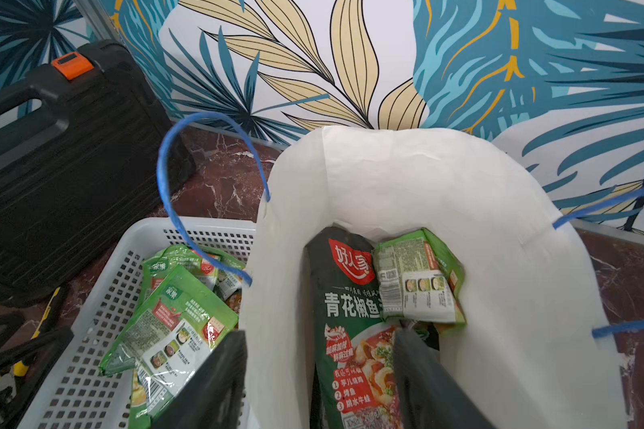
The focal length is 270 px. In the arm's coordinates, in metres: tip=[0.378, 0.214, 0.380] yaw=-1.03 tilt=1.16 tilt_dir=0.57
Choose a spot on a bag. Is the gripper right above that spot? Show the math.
Bag: at (385, 183)
Going straight down, the gripper lands at: (332, 402)
Error right in the image ≈ 0.076 m
Error up in the image ≈ 0.210 m
Image right, in the arm's axes = (cos(yaw), sin(yaw)) = (cos(-1.03), sin(-1.03)) = (0.515, -0.857)
Image up, in the arm's axes = (-sin(yaw), cos(yaw)) = (0.857, 0.515)
Move = error right * image right + error up * image up = 0.076 * (0.515, -0.857) + 0.210 * (0.857, 0.515) = (0.219, 0.043) m
New position = tip + move = (0.378, 0.214) + (0.219, 0.043) = (0.597, 0.257) m
Length of the move = sqrt(0.219^2 + 0.043^2) = 0.223 m
Lined up (within 0.02 m)? 0.223 >= 0.02, so no
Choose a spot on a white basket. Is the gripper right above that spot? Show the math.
White basket: at (81, 401)
Going straight down, the gripper lands at: (332, 402)
Error right in the image ≈ -0.325 m
Error up in the image ≈ 0.001 m
Image right, in the arm's axes = (cos(yaw), sin(yaw)) = (cos(-1.03), sin(-1.03)) = (0.515, -0.857)
Image up, in the arm's axes = (-sin(yaw), cos(yaw)) = (0.857, 0.515)
Move = error right * image right + error up * image up = -0.325 * (0.515, -0.857) + 0.001 * (0.857, 0.515) = (-0.167, 0.279) m
New position = tip + move = (0.378, 0.214) + (-0.167, 0.279) = (0.211, 0.493) m
Length of the move = sqrt((-0.167)^2 + 0.279^2) = 0.325 m
Lined up (within 0.02 m)? 0.325 >= 0.02, so no
